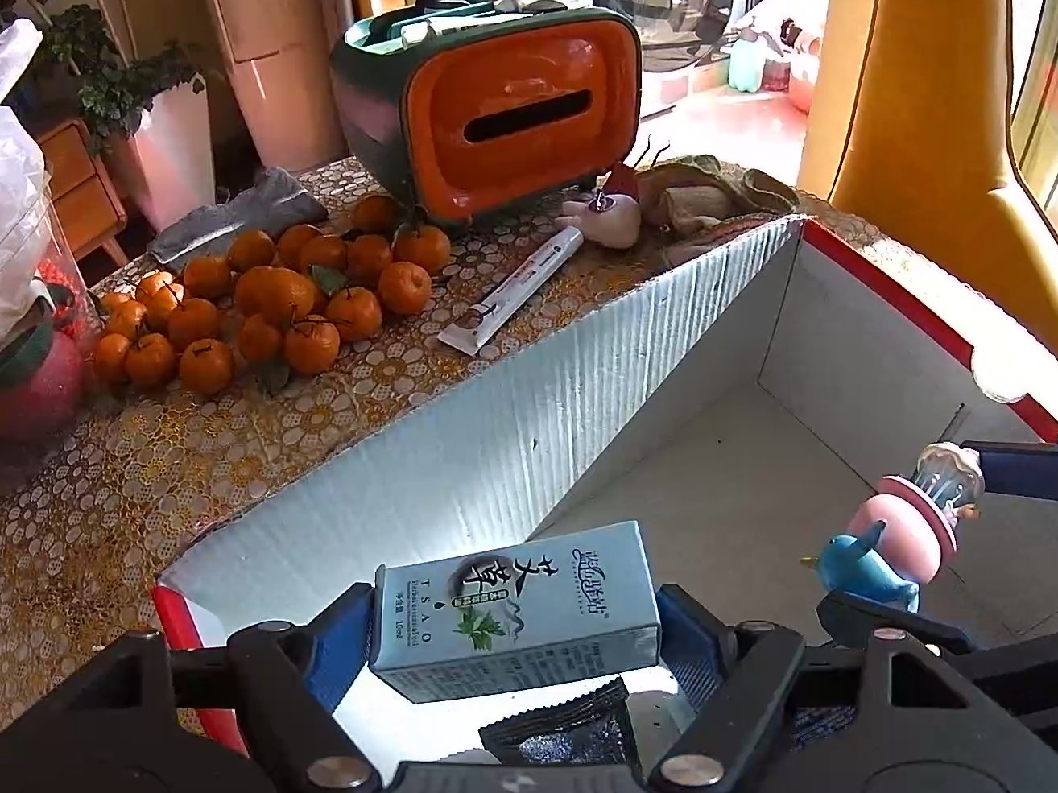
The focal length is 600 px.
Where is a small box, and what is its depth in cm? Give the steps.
Position in the image: (559, 609)
Edge pixels: (375, 642), (653, 591)
Apparent span = sqrt((653 - 375)**2 + (642 - 591)**2) = 283 px
Real span ~ 6.5 cm
Distance from the camera = focal length * real span / apparent span = 600 * 6.5 / 283 = 13.8 cm
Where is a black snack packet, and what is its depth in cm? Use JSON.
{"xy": [591, 729], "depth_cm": 19.2}
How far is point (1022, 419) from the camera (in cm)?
16.5
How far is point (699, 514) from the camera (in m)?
0.26
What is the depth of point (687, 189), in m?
0.35
